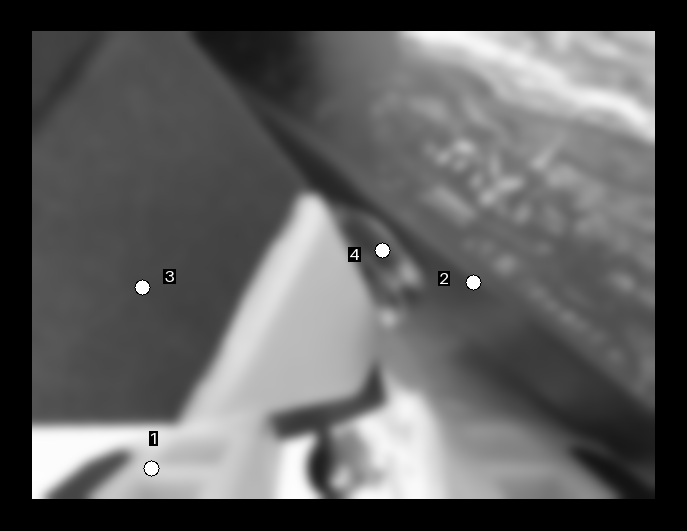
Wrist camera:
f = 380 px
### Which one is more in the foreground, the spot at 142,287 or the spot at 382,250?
spot at 142,287

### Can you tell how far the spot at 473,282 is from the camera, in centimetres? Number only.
6.1

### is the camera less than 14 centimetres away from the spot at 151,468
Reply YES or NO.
YES.

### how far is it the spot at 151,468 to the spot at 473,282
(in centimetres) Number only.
6.0

